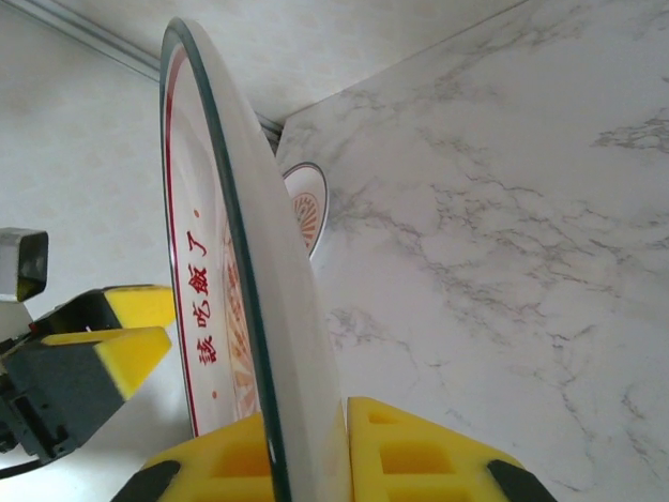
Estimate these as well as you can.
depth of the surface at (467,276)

14.3in

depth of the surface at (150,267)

28.1in

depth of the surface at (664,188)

10.5in

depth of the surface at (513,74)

15.4in

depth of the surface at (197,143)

5.9in

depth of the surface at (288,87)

26.5in

